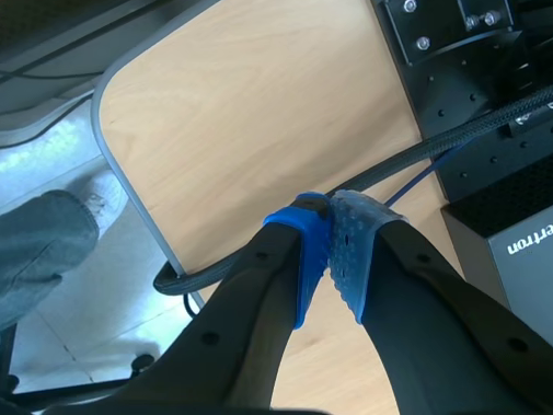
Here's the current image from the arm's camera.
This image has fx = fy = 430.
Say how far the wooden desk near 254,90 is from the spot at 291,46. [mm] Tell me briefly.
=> Roughly 45 mm in a straight line.
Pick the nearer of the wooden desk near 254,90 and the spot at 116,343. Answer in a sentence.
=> It looks like the wooden desk near 254,90 is nearer.
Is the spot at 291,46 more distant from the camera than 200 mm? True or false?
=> true
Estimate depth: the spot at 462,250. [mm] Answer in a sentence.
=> I'd say 376 mm.
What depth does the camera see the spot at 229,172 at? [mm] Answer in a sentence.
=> It's 358 mm away.
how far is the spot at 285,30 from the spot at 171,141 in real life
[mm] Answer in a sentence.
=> It comes to 125 mm.
